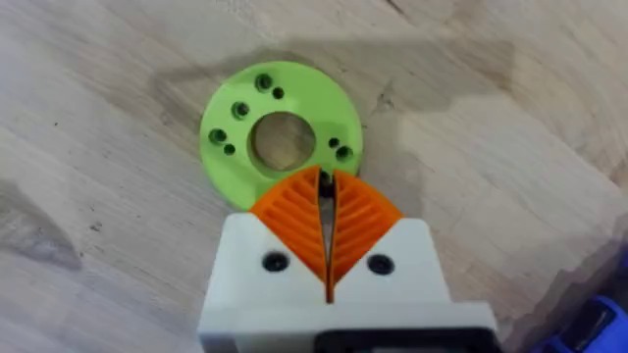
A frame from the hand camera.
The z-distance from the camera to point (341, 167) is 196 millimeters.
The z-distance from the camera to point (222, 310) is 114 millimeters.
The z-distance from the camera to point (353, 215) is 166 millimeters.
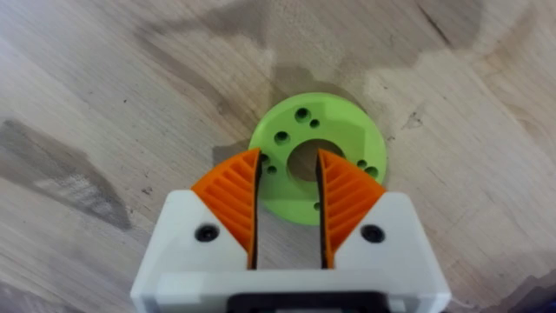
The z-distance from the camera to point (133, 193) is 229 millimeters.
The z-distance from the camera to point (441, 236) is 242 millimeters.
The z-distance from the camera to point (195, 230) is 132 millimeters.
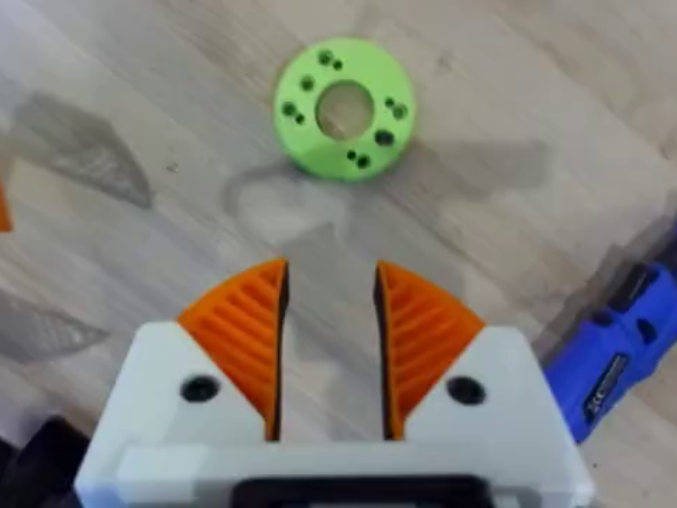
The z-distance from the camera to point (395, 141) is 327 millimeters.
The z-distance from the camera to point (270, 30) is 330 millimeters.
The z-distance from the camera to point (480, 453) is 119 millimeters.
